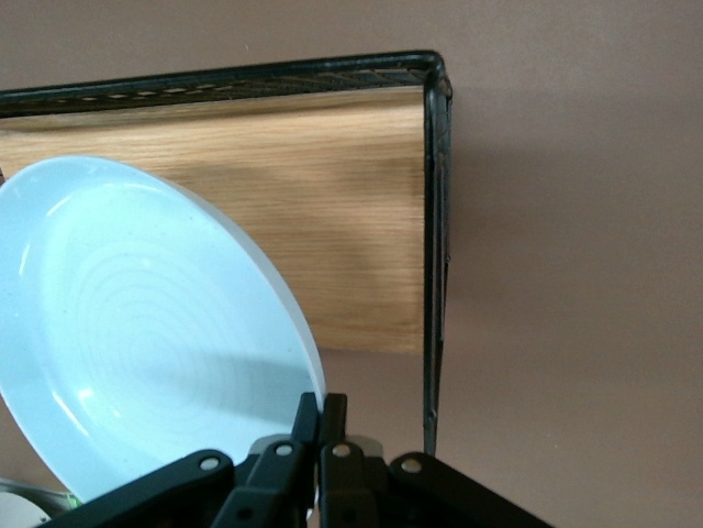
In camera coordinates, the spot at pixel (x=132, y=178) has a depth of 15.3 centimetres.
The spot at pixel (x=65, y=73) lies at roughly 42.2 centimetres from the camera.
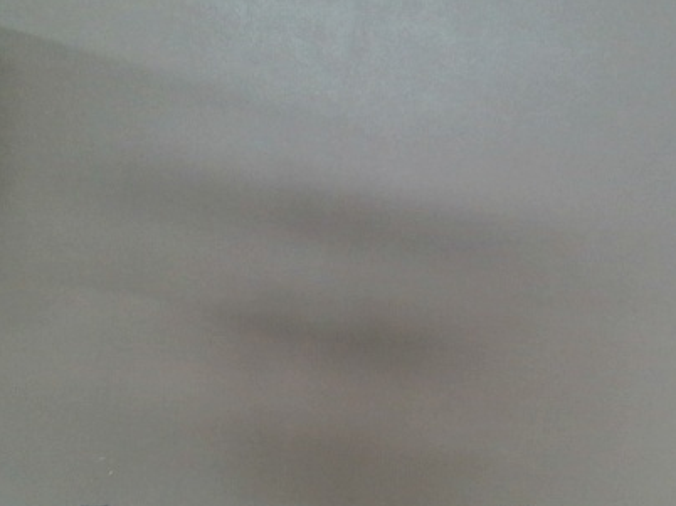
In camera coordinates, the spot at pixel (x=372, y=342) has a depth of 53.2 centimetres.
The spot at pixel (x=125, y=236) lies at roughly 51.7 centimetres from the camera.
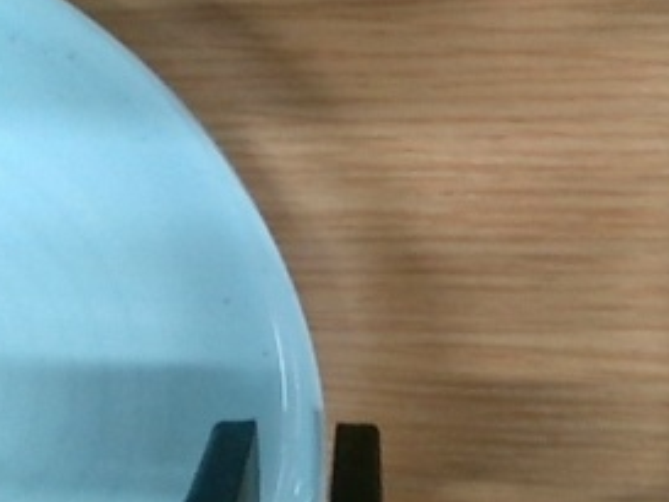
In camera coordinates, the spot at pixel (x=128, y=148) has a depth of 16.9 centimetres.
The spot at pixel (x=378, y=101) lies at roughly 16.7 centimetres from the camera.
